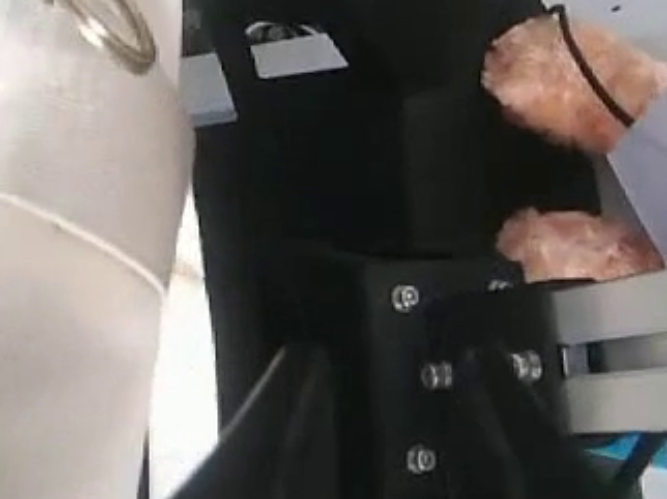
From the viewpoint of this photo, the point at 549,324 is 28 centimeters away.
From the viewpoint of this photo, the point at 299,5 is 45 centimeters away.
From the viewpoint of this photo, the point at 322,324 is 34 centimeters away.
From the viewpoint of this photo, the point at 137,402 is 20 centimeters away.
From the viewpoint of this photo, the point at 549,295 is 28 centimeters away.
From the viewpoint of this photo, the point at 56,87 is 17 centimeters away.
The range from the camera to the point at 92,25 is 18 centimeters.
